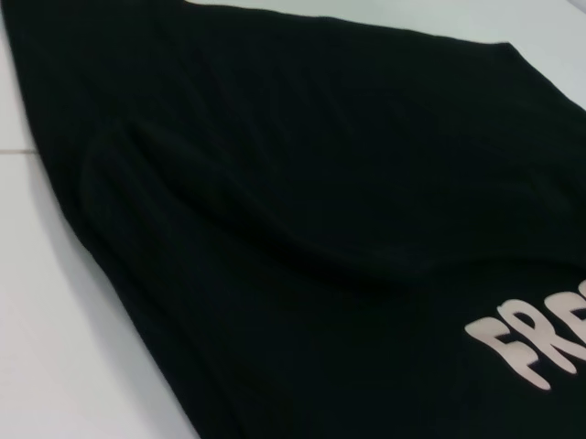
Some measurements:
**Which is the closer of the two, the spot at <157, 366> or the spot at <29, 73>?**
the spot at <157, 366>

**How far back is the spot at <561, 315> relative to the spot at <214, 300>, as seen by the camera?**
7.2cm

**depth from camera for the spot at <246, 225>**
27.6cm

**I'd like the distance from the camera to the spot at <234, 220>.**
27.6cm

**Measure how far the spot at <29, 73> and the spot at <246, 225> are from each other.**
15.3cm

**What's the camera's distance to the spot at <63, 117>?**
29.6cm

